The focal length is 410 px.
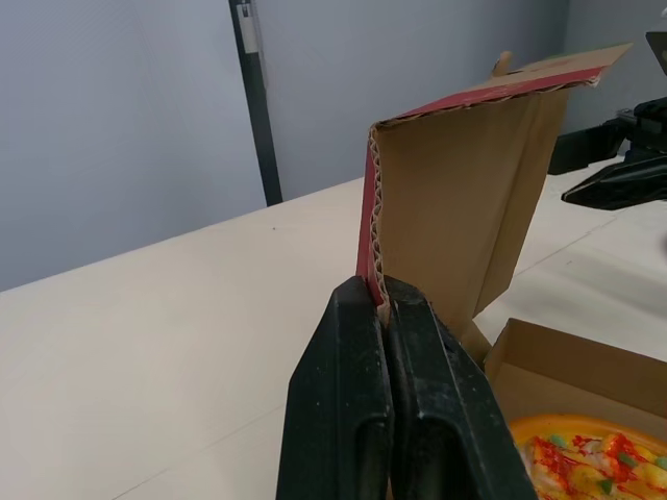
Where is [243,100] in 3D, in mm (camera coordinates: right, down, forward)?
(-178, -290, 784)

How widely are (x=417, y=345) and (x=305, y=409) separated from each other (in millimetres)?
20

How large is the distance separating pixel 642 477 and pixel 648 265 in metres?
0.281

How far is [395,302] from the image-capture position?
0.076 m

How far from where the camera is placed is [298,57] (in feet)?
2.651

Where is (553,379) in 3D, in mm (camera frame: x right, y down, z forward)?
(172, 101, 322)

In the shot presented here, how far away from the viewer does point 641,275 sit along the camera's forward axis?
0.422 m

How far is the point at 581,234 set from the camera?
0.500 m

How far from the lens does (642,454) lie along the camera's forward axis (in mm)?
247

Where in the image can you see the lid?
[459,188]

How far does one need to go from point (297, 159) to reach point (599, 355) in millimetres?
712

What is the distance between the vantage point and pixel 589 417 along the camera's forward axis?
0.282 metres

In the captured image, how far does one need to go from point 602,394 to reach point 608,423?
0.130 feet

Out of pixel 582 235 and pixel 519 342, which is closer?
pixel 519 342

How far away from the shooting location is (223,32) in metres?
0.720

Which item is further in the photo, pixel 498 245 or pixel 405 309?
pixel 498 245

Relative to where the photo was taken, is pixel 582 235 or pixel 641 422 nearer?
pixel 641 422

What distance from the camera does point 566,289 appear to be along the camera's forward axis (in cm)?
41.6
